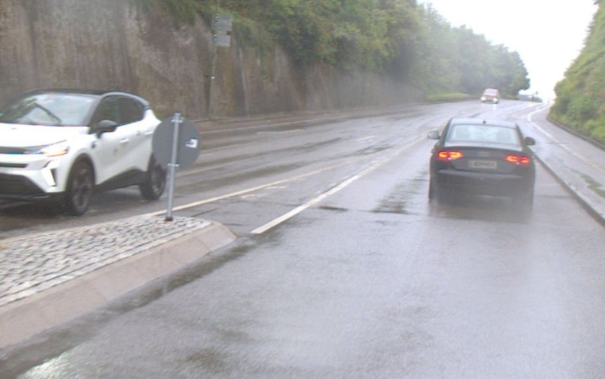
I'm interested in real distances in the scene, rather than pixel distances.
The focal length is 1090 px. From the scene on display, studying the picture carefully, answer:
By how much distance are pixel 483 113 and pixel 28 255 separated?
1010 centimetres

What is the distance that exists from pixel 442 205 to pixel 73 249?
9.06 metres

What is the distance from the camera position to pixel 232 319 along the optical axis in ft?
25.7

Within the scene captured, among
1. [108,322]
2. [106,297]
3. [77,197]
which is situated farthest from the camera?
[77,197]

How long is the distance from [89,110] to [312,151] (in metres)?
12.4

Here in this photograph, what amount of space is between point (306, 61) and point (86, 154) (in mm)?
42411

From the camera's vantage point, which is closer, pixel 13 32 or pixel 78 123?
pixel 78 123

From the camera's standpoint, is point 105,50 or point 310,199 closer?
point 310,199

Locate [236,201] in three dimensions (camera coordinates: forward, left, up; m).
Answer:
(16.08, 0.98, -0.18)

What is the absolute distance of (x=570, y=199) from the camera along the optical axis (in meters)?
19.4

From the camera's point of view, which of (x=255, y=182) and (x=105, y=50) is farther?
(x=105, y=50)

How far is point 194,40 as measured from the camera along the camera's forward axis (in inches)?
1561

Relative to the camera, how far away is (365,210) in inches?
618

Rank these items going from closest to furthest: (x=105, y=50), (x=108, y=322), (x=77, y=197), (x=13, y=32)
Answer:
(x=108, y=322) → (x=77, y=197) → (x=13, y=32) → (x=105, y=50)

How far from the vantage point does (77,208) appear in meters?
13.9

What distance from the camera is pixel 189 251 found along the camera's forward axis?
34.6ft

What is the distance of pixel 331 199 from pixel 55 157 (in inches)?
201

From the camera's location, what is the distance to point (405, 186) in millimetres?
19610

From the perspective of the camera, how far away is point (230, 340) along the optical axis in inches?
284

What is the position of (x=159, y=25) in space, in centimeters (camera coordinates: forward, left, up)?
(3635, 485, 528)

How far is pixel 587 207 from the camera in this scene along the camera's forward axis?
59.8ft

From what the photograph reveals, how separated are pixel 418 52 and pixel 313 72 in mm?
23985

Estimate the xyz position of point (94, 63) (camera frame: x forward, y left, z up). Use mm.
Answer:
(31028, 5996, 3473)
